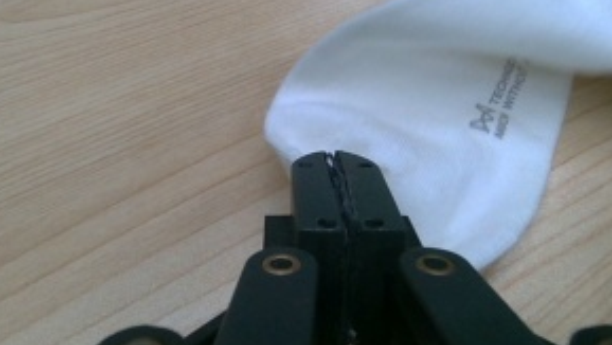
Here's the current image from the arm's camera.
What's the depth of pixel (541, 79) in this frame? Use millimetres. 140 mm
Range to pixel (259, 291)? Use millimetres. 66 mm
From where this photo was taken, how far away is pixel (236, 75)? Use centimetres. 16 cm
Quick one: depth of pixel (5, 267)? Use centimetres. 13 cm
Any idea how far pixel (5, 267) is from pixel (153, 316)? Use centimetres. 5 cm
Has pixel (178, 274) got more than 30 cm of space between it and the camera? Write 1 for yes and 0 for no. 0
